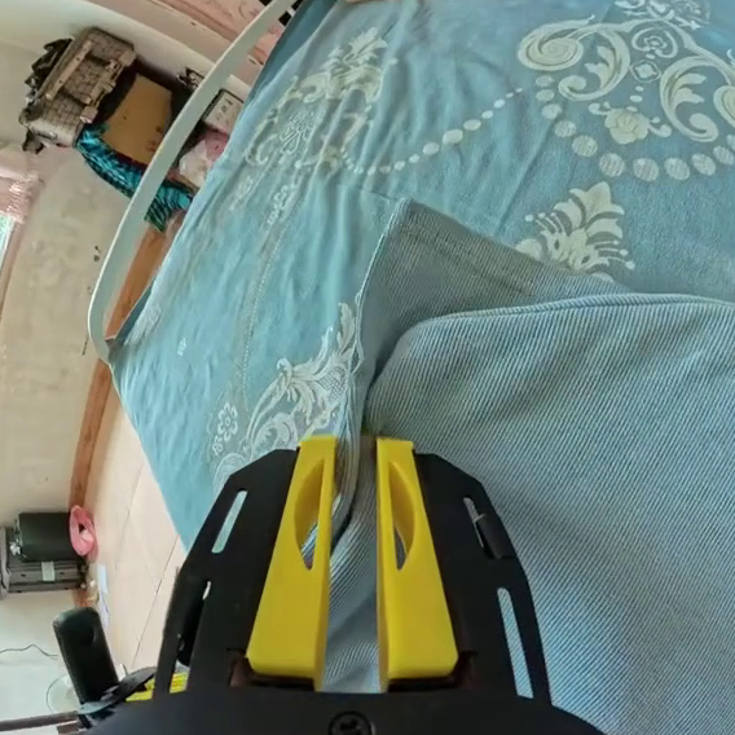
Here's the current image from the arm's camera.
1. distance the surface at (135, 462) and the surface at (655, 289)
109.3 inches
2. How far is the surface at (595, 184) to the surface at (145, 546)?
104.3 inches
3. farther from camera: the surface at (361, 146) or the surface at (595, 184)?
the surface at (361, 146)
